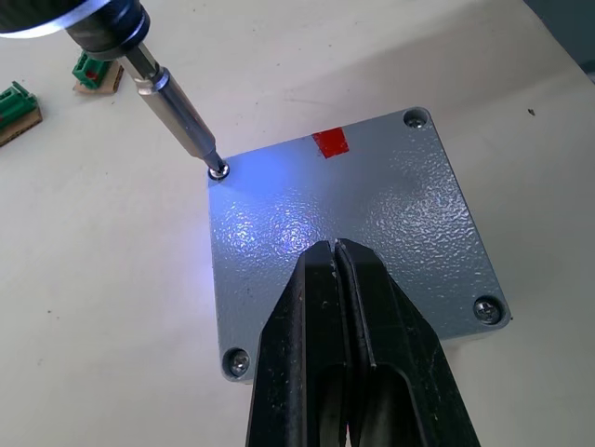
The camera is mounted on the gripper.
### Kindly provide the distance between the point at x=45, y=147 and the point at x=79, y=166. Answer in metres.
0.033 metres

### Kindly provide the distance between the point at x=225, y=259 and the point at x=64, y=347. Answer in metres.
0.111 metres

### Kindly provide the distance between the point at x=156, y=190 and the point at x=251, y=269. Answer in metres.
0.107 metres

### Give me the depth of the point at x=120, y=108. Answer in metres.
0.219 metres

